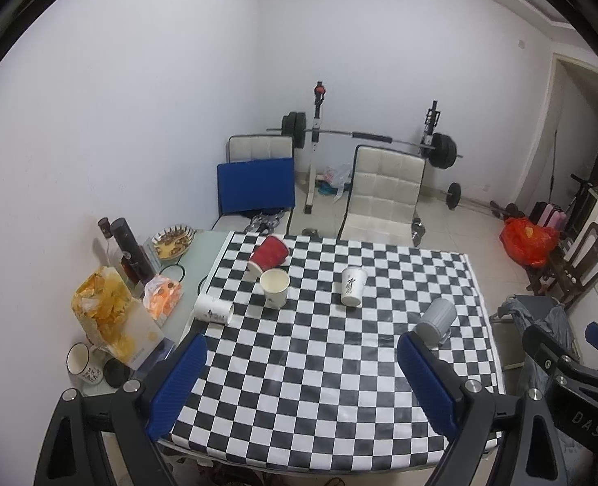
Depth reading at the spot at pixel (x=160, y=318)? Give it in metres. No need to be exact. 0.6
Along the viewing direction, how far away is the spot at pixel (x=360, y=276)? Give it in metres. No need to be exact. 0.7
closer to camera: the spot at pixel (x=217, y=197) or the spot at pixel (x=473, y=213)? spot at pixel (x=217, y=197)
The spot at pixel (x=343, y=304) closer than 0.3 meters to the lens? Return a boolean. false
distance from camera to the spot at pixel (x=483, y=266)? Give it in metres. No need to be exact. 1.8
From this vantage point, how far off is the spot at pixel (x=408, y=166)? Give it in metres. No need to be exact. 1.2
